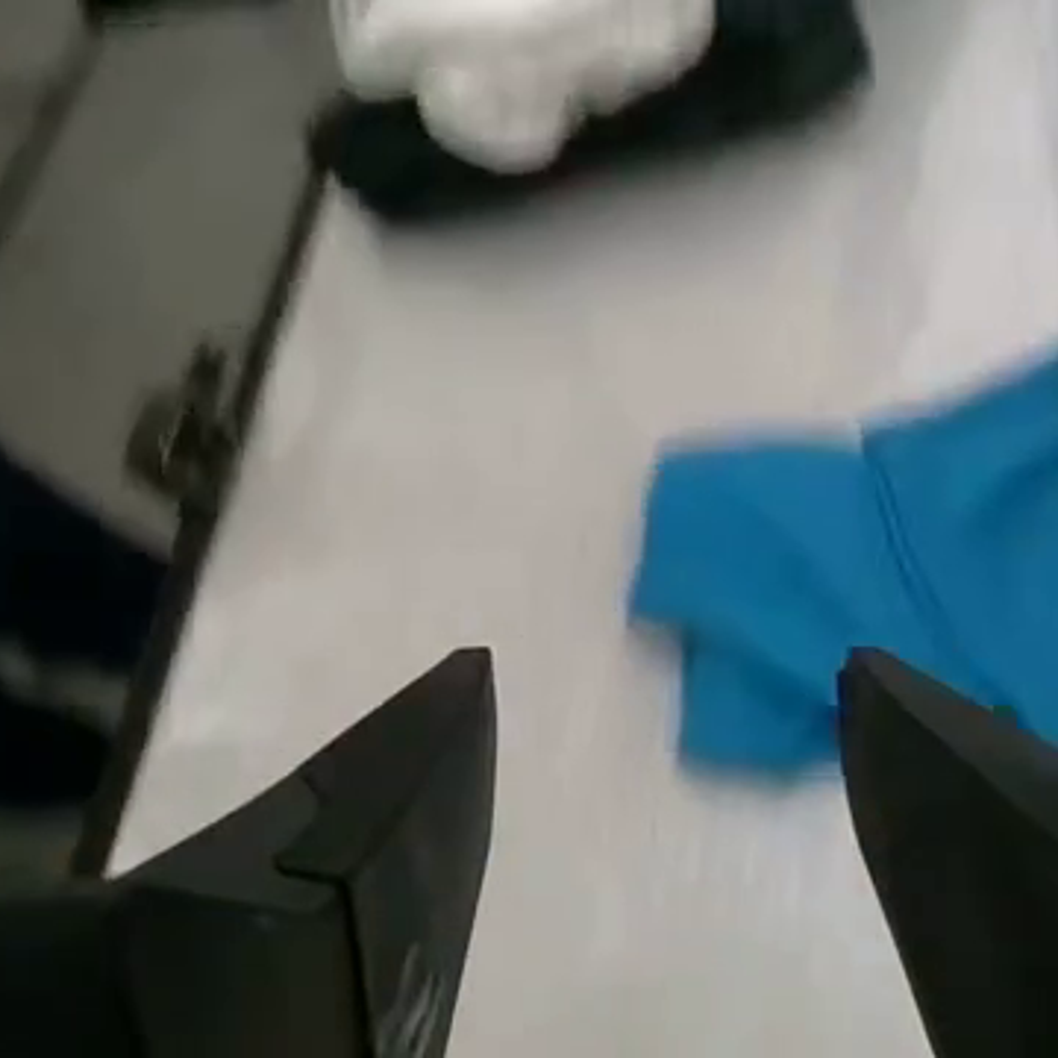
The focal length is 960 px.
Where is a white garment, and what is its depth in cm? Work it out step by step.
Position in the image: (506, 69)
Edge pixels: (351, 86), (662, 86)
Apparent span = 662 - 351 = 311 px
Physical span ≈ 16.7 cm
Depth = focal length × physical span / apparent span = 960 × 16.7 / 311 = 51.5 cm
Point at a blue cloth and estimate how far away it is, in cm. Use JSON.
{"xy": [1056, 539], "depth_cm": 35.7}
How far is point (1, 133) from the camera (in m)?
2.11
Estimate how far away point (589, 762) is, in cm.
39.4
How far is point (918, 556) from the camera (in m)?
0.37
